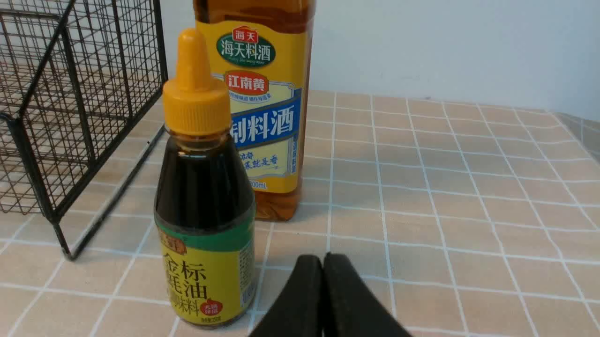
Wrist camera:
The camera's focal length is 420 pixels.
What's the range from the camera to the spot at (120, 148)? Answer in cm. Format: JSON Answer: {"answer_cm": 44.5}
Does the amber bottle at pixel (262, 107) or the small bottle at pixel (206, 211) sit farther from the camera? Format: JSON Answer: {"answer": "amber bottle"}
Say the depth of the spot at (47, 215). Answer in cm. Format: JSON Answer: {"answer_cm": 28.8}
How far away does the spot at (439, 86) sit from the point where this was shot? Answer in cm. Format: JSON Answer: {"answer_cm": 58.4}
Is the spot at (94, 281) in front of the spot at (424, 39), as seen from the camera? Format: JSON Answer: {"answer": true}
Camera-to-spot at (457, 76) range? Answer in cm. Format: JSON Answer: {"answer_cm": 57.5}
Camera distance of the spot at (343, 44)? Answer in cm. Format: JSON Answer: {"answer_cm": 55.8}
